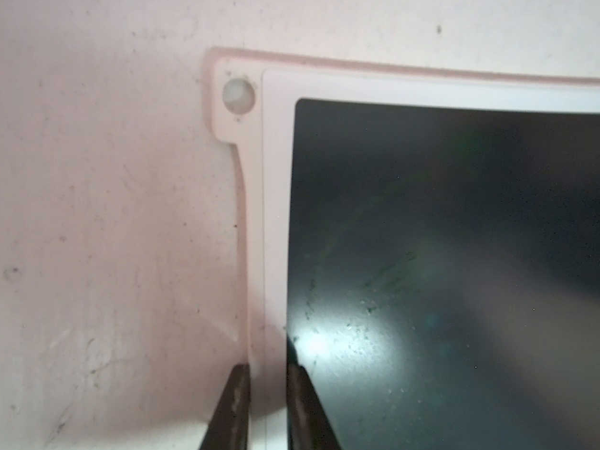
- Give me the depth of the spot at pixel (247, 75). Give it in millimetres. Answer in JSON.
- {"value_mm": 78}
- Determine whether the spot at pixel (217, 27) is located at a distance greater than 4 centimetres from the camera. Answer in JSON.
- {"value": true}
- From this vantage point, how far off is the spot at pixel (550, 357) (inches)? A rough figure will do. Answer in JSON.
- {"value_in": 5}
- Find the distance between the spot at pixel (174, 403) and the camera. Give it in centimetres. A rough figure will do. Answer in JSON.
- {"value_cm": 9}
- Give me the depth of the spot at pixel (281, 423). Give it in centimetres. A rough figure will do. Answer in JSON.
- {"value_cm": 10}
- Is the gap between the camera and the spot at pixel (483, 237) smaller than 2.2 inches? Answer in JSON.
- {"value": false}
